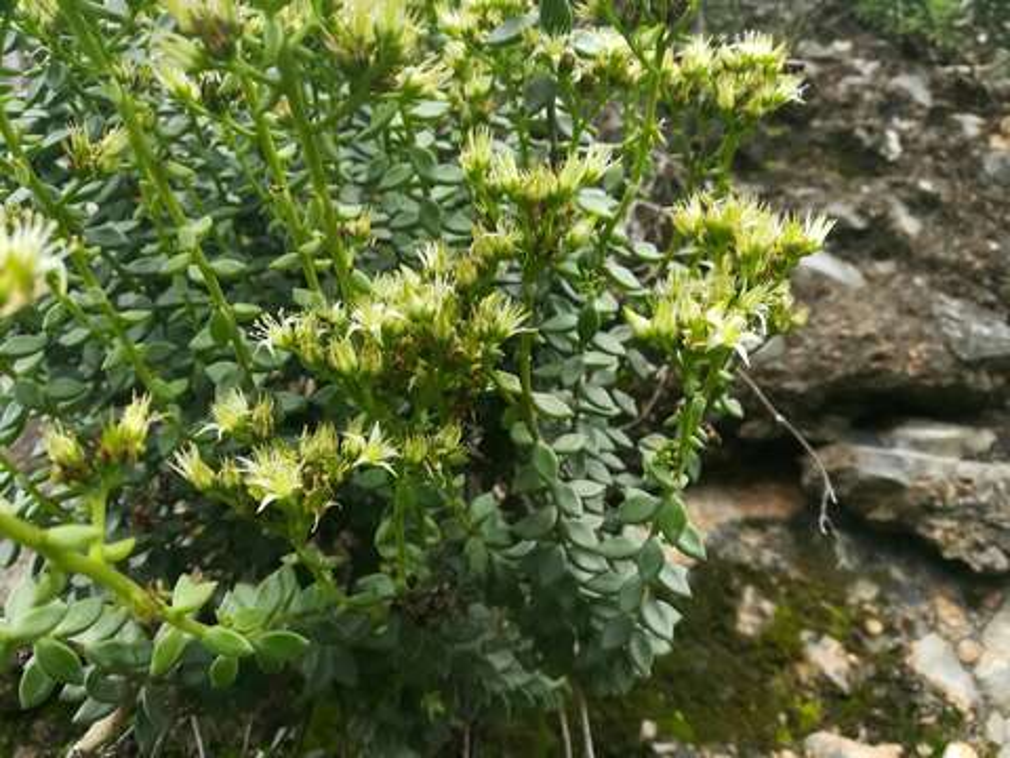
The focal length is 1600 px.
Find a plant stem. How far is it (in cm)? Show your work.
Position in the image: (316, 173)
Edges: (283, 53), (350, 297)
Size in the image = sqrt((350 - 283)**2 + (297 - 53)**2) = 253 px
True size ~ 5.5 cm
Distance from the camera = focal length * true size / size in the image = 1600 * 5.5 / 253 = 34.8 cm
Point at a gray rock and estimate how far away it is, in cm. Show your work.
Position in the image: (939, 439)
Edges: (882, 434), (994, 443)
Size in the image = sqrt((994 - 882)**2 + (443 - 434)**2) = 112 px
True size ~ 3.6 cm
Distance from the camera = focal length * true size / size in the image = 1600 * 3.6 / 112 = 51.4 cm
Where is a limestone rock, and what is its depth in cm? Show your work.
Position in the image: (943, 670)
Edges: (916, 641), (975, 706)
Size in the image = sqrt((975 - 916)**2 + (706 - 641)**2) = 88 px
True size ~ 2.6 cm
Distance from the camera = focal length * true size / size in the image = 1600 * 2.6 / 88 = 47.3 cm
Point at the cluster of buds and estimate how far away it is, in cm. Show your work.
Position in the image: (402, 333)
Edges: (266, 344), (520, 325)
Size in the image = sqrt((520 - 266)**2 + (344 - 325)**2) = 255 px
True size ~ 5.6 cm
Distance from the camera = focal length * true size / size in the image = 1600 * 5.6 / 255 = 35.1 cm
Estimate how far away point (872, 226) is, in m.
0.558
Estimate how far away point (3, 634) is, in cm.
33.5
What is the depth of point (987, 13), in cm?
63.5
